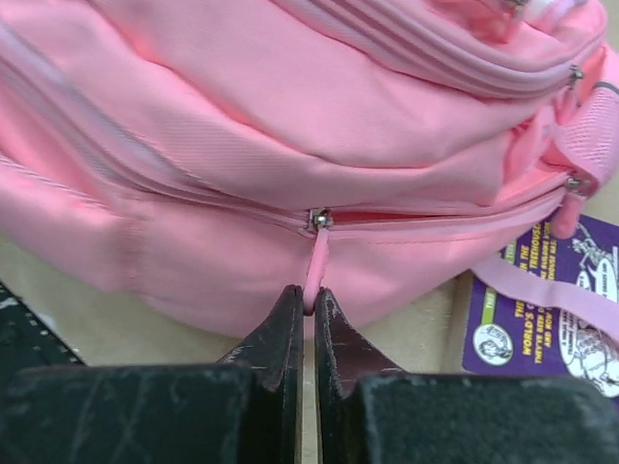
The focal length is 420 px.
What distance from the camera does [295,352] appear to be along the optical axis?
0.088 m

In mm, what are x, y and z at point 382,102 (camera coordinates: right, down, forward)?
(22, -40, 129)

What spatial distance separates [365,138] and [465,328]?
5.93 inches

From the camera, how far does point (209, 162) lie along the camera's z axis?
0.395 ft

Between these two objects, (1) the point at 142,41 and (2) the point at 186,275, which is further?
(2) the point at 186,275

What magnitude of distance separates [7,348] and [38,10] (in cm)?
17.9

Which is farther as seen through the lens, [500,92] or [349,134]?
[500,92]

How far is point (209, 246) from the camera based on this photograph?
0.142m

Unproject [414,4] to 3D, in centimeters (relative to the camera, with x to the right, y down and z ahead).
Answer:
(3.1, -6.7, 12.4)

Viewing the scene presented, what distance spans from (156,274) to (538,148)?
170mm

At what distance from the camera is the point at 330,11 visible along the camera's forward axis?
4.84 inches

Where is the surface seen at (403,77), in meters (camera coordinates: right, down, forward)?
(0.031, -0.050, 0.136)

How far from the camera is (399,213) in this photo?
15.9 centimetres

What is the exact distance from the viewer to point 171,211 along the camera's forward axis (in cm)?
13.7

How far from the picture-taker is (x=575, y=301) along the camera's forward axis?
24.2cm

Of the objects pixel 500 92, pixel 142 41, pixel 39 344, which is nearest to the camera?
pixel 142 41

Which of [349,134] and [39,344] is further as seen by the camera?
[39,344]

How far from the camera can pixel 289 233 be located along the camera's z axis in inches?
5.76

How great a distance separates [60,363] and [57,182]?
130mm

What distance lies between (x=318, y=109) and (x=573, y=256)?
221 millimetres

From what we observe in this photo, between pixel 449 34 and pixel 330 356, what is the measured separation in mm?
105

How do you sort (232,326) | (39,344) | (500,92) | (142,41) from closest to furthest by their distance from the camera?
(142,41)
(500,92)
(232,326)
(39,344)

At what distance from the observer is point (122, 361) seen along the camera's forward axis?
22.7 centimetres
